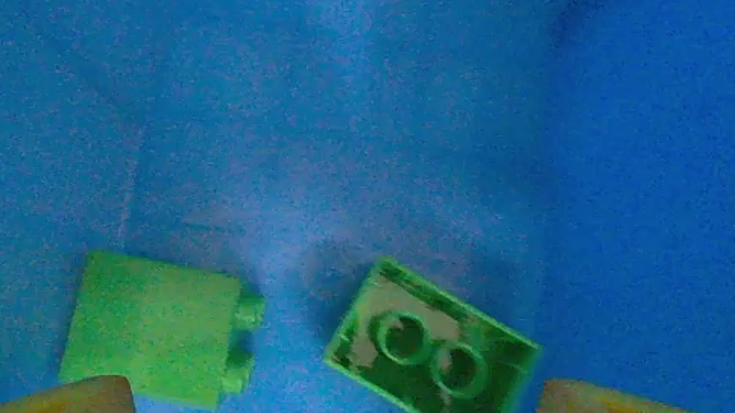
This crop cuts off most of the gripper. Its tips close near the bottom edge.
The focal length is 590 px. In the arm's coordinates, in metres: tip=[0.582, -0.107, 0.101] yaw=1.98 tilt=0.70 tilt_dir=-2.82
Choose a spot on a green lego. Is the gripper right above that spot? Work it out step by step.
Green lego: at (421, 346)
Going straight down, the gripper lands at: (314, 372)
Gap right in the image ~ 0.026 m
Gap up in the image ~ 0.008 m
Image right, in the arm's axes = (cos(yaw), sin(yaw)) = (cos(1.98), sin(1.98)) = (-0.398, 0.917)
Image up, in the arm's axes = (-sin(yaw), cos(yaw)) = (-0.917, -0.398)
Move = gap right * image right + gap up * image up = 0.026 * (-0.398, 0.917) + 0.008 * (-0.917, -0.398) = (-0.018, 0.021) m
Goal = tip + move = (0.582, -0.107) + (-0.018, 0.021) = (0.564, -0.086) m
Distance to move = sqrt((-0.018)**2 + 0.021**2) = 0.028 m
Lined up (within 0.02 m)? 0.028 >= 0.02, so no
